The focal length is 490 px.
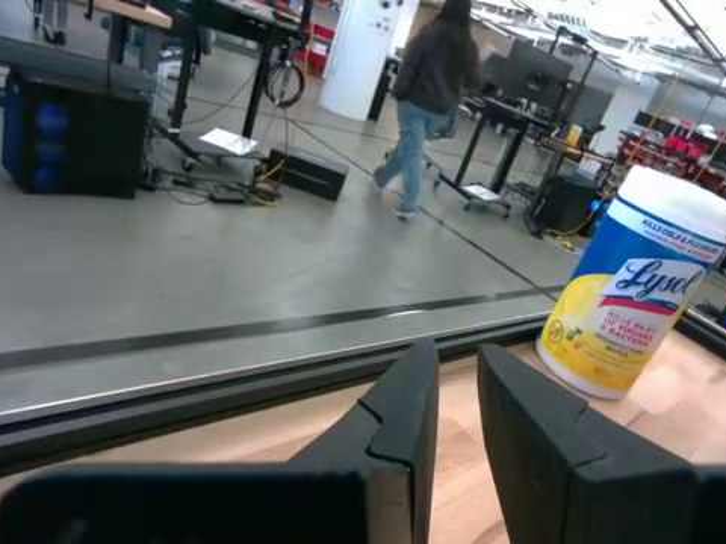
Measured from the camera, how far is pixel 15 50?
200.2cm

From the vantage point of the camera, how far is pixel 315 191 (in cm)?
303.2

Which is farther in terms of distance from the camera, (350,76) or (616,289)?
(350,76)

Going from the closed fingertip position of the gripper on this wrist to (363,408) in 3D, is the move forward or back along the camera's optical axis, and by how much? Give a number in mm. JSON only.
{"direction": "back", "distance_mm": 35}

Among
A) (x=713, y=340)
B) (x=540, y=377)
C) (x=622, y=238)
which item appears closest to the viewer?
(x=540, y=377)

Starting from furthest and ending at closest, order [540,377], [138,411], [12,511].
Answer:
[138,411] > [540,377] > [12,511]

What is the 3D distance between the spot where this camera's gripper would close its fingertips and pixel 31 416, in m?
0.219

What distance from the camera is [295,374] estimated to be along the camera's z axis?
1.010ft

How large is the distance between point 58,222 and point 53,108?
1.441 ft

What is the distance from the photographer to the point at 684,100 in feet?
13.253

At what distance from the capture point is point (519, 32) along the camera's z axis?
4.305 meters

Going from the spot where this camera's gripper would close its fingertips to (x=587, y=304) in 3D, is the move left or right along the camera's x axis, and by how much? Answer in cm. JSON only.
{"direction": "right", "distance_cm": 16.9}

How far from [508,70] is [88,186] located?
2.582 meters

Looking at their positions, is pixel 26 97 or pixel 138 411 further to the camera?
pixel 26 97

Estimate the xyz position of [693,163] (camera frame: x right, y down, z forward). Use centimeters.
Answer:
(277.0, -91.1, 381.9)

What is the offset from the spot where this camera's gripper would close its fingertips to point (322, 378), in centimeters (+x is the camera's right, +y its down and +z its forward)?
(-4.6, 4.8, 20.7)

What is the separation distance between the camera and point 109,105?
2.058m

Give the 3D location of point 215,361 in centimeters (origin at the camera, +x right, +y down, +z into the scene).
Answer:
(-43.6, 27.0, 151.2)

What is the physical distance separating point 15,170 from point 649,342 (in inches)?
92.74

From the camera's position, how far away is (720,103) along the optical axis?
3.922 meters

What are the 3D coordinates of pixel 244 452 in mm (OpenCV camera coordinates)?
(-59, 91, 252)

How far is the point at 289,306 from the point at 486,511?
1657 millimetres

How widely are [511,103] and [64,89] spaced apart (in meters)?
2.563

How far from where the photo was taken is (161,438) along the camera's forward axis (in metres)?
0.247

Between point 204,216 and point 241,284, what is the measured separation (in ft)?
1.939

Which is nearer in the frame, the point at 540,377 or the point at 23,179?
the point at 540,377

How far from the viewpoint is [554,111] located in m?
3.244
